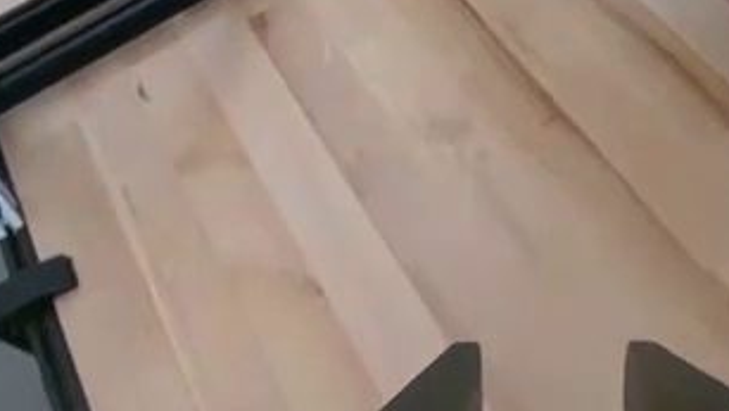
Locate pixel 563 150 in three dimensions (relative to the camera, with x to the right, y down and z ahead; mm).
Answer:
(124, -34, 459)

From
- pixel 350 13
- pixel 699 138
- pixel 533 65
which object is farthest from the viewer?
pixel 350 13

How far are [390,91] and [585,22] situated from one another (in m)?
0.140

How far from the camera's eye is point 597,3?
1.663 feet

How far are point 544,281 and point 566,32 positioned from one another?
0.597 ft

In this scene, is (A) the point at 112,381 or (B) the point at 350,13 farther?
(B) the point at 350,13

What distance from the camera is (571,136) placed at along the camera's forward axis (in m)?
0.464

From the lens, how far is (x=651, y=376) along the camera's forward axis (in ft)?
0.287

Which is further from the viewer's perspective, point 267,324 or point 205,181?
point 205,181

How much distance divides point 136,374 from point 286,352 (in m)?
0.094

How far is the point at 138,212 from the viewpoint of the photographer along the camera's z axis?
21.25 inches

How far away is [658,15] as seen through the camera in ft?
1.597

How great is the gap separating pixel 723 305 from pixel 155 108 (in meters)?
0.411

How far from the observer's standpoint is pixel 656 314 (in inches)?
15.44

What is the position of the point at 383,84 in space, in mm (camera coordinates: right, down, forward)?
(15, -82, 530)

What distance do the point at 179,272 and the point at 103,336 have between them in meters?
0.059

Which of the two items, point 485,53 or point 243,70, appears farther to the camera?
point 243,70

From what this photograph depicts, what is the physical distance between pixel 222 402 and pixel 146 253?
0.403ft

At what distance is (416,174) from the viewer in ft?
1.594

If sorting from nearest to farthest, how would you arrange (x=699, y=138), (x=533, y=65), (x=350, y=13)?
(x=699, y=138) < (x=533, y=65) < (x=350, y=13)

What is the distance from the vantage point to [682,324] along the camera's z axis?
0.385m

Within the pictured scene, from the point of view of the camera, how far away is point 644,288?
402mm

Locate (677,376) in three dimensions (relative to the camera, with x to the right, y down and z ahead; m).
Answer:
(0.037, 0.020, 0.085)
